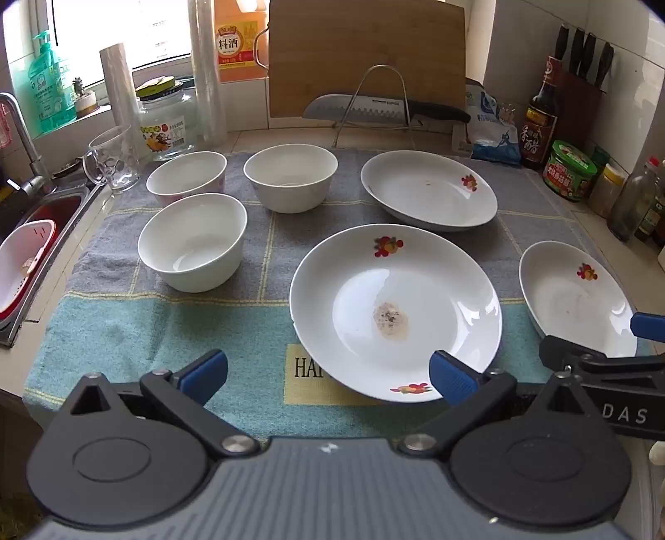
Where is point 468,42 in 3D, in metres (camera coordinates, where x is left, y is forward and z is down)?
(-0.280, 0.451, -0.489)

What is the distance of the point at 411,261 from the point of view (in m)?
0.290

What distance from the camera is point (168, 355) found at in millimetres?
221

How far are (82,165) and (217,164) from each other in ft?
1.382

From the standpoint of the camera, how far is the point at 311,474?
0.165ft

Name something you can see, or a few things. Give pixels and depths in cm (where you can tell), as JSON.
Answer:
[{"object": "sink", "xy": [64, 209]}, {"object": "stained near-middle plate", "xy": [395, 308], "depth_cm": 26.0}, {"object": "glass mug", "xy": [112, 158]}]

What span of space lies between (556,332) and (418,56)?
1.473ft

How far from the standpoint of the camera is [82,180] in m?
0.424

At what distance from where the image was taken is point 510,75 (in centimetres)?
43.0

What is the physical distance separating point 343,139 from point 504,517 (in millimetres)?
525

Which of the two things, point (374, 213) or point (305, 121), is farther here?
point (305, 121)

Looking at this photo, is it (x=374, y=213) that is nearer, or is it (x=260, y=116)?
(x=374, y=213)

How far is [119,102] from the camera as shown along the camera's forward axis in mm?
363

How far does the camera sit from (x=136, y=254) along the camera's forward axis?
28.9 centimetres

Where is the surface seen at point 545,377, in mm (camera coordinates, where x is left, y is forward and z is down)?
(-187, 216, 86)

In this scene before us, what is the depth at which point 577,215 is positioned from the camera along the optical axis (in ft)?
1.270

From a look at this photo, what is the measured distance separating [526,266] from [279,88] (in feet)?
1.369

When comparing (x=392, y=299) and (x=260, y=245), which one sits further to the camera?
(x=260, y=245)
